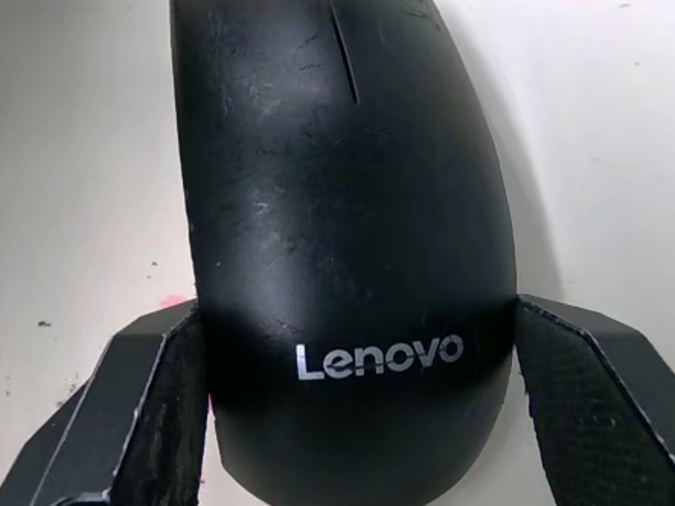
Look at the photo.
How far away from the viewer does the mouse cover at (335, 221) sit, in millimetres?
98 mm.

Can you tell how far the spot at pixel (267, 258) is from the camera, in millimetres?
96 mm.

how far away is the spot at pixel (319, 151) from the camera in this shot
(Unit: millimetres)
103 mm.

Compute the depth of the spot at pixel (308, 136) in camera coordinates. (Unit: millimetres)
105 mm.

If you measured straight from the mouse cover at (335, 221) to the spot at pixel (308, 136) with a ruler, what would you get, in millimetres?
17 mm.

Next: depth of the spot at pixel (492, 6) minus depth of the spot at pixel (381, 232). (Unit: millimetres)
83 mm.

How far from the camera would you say the spot at pixel (325, 147) is, in millimetres?
104 mm.

